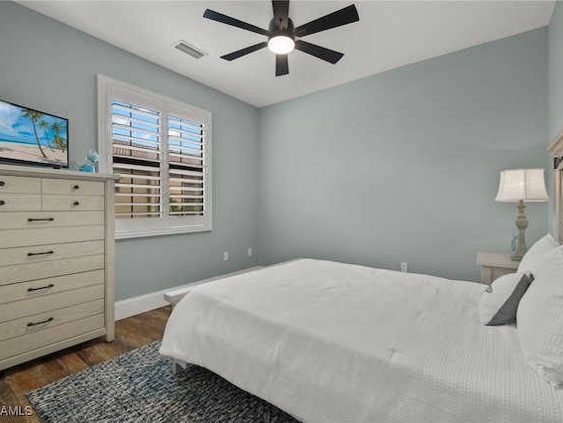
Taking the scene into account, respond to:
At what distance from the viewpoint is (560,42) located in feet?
6.71

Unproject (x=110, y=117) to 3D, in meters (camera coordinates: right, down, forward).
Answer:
(-1.67, -0.91, 2.77)

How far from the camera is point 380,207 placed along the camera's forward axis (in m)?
3.38

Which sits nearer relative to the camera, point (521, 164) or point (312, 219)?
point (521, 164)

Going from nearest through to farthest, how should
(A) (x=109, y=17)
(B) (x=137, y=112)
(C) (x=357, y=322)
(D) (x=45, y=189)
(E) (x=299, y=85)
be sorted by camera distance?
(C) (x=357, y=322), (D) (x=45, y=189), (A) (x=109, y=17), (B) (x=137, y=112), (E) (x=299, y=85)

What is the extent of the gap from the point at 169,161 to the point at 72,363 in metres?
2.10

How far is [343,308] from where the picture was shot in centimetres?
157

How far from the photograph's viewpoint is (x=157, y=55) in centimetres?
297

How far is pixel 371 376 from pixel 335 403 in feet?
0.62

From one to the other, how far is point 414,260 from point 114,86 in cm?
361

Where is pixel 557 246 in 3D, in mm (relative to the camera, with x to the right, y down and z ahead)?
(1453, 185, 1493)

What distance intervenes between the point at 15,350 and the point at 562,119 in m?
4.05

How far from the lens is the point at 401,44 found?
2.77 metres

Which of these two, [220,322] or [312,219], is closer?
[220,322]

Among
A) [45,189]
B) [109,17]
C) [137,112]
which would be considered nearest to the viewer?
[45,189]

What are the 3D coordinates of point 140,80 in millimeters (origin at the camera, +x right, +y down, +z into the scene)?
(-1504, -1389, 3024)

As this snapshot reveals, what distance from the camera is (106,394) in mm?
1696

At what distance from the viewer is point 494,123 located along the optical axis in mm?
2726

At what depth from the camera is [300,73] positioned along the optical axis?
3.35 m

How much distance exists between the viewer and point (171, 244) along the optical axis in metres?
3.36

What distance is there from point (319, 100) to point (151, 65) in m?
2.08

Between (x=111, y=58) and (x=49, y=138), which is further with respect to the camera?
(x=111, y=58)

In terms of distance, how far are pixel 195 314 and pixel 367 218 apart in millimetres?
2419
